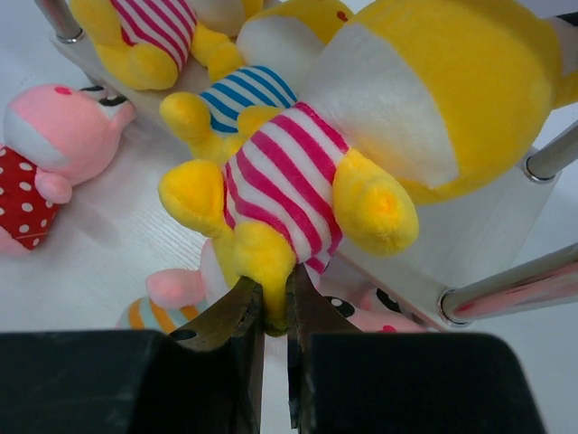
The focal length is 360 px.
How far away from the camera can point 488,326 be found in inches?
13.21

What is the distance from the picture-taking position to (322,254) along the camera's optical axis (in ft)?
0.47

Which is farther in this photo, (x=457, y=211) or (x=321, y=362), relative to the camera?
(x=457, y=211)

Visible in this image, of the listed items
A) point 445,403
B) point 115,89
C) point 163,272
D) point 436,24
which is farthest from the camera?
point 115,89

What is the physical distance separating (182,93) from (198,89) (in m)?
0.11

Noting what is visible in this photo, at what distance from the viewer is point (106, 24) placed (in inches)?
11.12

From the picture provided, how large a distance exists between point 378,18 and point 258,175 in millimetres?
70

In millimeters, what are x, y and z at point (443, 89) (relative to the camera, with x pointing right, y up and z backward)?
(50, 42, -115)

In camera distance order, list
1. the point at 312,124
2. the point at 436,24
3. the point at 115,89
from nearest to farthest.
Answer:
1. the point at 436,24
2. the point at 312,124
3. the point at 115,89

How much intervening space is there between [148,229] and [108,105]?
12.5cm

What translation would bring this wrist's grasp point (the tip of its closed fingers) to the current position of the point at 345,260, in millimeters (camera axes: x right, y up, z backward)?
(50, -15, -146)

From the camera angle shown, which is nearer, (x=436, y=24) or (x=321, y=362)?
(x=321, y=362)

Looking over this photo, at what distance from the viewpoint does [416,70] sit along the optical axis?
11.7 centimetres

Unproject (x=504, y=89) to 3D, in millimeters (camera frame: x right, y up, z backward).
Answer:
(70, 42, -115)

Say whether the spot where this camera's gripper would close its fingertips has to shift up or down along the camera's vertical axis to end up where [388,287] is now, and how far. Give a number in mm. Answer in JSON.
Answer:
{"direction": "down", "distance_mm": 34}

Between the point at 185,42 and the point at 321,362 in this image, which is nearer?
the point at 321,362

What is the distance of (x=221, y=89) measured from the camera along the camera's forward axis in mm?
265

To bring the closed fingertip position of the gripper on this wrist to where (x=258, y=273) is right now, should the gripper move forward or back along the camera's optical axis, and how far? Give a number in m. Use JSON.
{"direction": "back", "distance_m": 0.033}

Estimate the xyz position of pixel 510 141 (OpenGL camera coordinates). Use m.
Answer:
(0.074, 0.026, -0.119)

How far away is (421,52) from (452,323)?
0.718 feet

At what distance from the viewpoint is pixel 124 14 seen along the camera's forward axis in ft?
0.96

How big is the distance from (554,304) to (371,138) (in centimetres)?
12.8

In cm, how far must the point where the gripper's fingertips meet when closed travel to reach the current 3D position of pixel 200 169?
5.4

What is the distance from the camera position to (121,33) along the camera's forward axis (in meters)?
0.29

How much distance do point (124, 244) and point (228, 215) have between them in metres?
0.26

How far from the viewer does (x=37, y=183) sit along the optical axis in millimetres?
314

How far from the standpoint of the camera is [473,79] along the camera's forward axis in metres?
0.11
